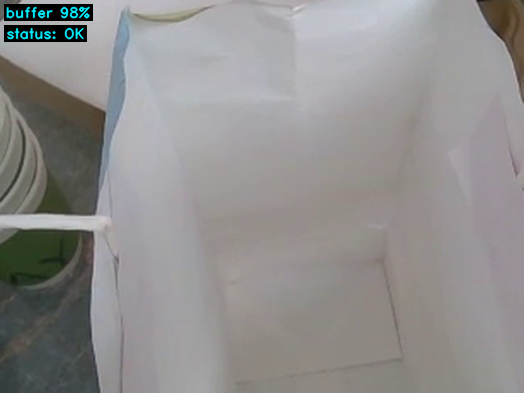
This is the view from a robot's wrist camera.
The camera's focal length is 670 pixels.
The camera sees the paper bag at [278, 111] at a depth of 260 millimetres.
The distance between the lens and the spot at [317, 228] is 392 millimetres.
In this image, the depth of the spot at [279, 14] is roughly 215 millimetres.
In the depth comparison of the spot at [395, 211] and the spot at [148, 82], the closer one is the spot at [148, 82].
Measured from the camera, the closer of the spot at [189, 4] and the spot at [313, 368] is the spot at [313, 368].
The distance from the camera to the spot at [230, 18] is 217 millimetres.
